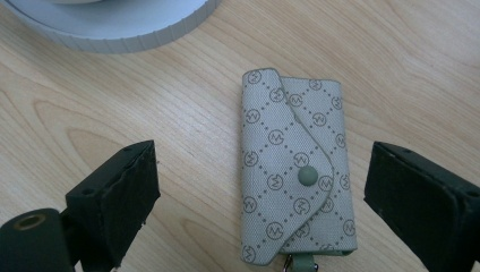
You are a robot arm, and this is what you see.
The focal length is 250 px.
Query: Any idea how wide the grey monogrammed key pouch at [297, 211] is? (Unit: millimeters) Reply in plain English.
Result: Width-wise, the grey monogrammed key pouch at [297, 211] comes in at 60 mm.
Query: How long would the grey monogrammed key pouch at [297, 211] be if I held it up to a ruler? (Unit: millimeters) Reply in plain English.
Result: From one end to the other, the grey monogrammed key pouch at [297, 211] is roughly 100 mm.
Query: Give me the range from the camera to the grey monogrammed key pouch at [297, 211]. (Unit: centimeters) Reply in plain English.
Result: The distance from the camera to the grey monogrammed key pouch at [297, 211] is 12.5 cm.
